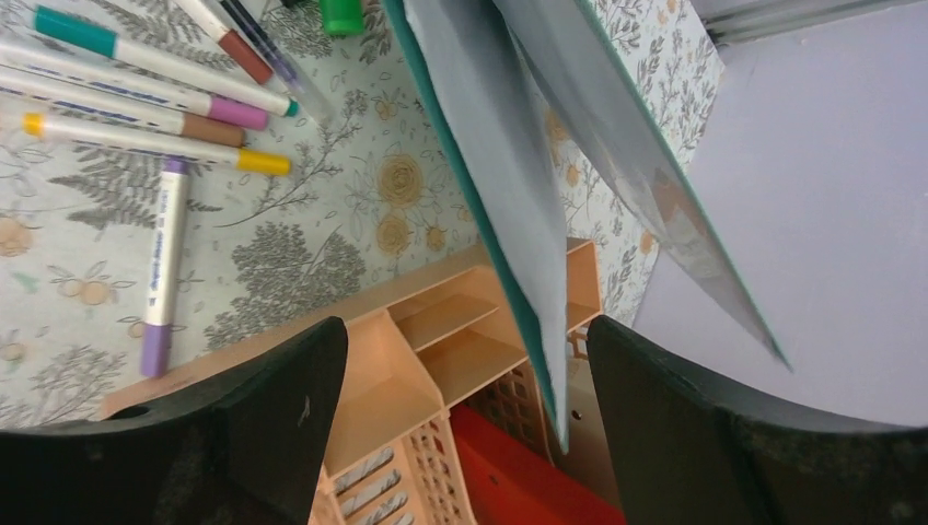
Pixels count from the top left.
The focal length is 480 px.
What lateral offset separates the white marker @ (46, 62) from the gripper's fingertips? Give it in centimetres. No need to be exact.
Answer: 20 cm left
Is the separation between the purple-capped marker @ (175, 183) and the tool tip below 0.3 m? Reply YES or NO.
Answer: YES
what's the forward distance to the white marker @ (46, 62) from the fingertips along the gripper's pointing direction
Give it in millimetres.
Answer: 132 mm
